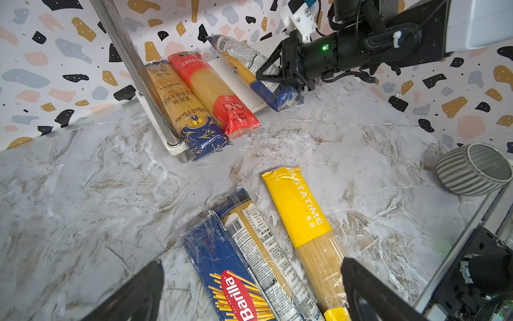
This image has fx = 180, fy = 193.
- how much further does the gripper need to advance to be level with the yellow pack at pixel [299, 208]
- 21.5 centimetres.
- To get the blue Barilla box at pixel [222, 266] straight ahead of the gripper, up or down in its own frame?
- Down.
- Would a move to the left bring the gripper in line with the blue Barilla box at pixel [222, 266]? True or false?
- True.
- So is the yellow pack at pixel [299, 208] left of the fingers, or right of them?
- Right.
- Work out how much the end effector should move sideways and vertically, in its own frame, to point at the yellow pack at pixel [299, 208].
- 9.3 centimetres right, then 13.0 centimetres down.
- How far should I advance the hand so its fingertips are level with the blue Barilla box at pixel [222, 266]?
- 13.2 centimetres.
